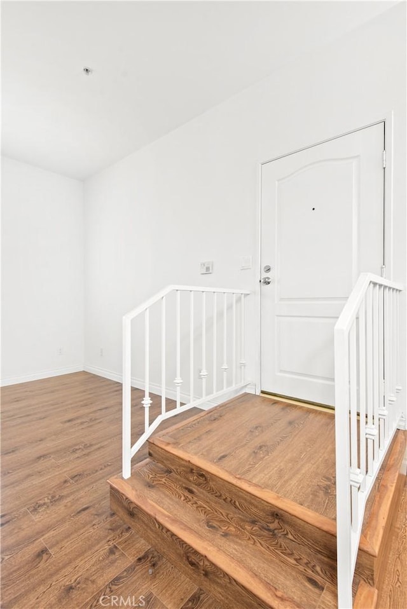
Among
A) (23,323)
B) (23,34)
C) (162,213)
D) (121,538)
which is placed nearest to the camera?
(121,538)

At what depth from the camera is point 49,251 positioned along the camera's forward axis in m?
4.05

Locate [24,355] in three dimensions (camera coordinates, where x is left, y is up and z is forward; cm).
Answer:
(229, -65, 378)

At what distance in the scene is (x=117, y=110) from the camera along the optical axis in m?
2.74

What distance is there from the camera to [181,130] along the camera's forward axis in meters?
2.95

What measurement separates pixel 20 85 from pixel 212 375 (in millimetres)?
2917

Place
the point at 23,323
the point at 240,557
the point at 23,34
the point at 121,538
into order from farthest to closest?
the point at 23,323 > the point at 23,34 > the point at 121,538 > the point at 240,557

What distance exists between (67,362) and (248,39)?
4.11 meters

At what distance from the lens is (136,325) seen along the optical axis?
349cm

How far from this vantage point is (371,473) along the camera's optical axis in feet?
3.60

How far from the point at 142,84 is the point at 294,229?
5.62 ft

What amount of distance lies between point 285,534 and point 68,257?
13.7 feet

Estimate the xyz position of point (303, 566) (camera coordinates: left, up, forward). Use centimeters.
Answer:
(-34, -90, 102)

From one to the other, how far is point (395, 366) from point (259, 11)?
88.6 inches

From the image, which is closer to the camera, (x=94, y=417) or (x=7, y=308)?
(x=94, y=417)

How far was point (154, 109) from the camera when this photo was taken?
107 inches

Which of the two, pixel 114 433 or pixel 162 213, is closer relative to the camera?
pixel 114 433

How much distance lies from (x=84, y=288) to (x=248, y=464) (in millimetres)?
3724

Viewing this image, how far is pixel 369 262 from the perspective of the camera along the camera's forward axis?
1.86 m

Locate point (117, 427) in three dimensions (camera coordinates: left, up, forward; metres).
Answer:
(0.69, -0.99, 2.37)

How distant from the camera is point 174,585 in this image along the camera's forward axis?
1089 mm

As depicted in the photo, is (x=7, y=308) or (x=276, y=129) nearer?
(x=276, y=129)

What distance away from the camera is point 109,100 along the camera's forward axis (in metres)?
2.59
